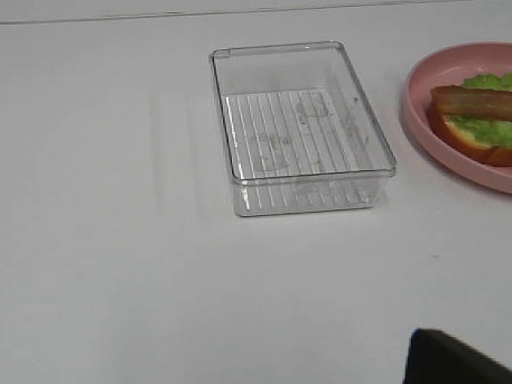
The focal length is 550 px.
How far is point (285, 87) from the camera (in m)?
0.593
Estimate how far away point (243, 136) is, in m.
0.549
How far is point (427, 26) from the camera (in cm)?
66.3
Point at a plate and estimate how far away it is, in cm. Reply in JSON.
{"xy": [456, 63], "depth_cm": 58.7}
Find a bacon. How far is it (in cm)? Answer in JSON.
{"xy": [454, 100], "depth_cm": 51.5}
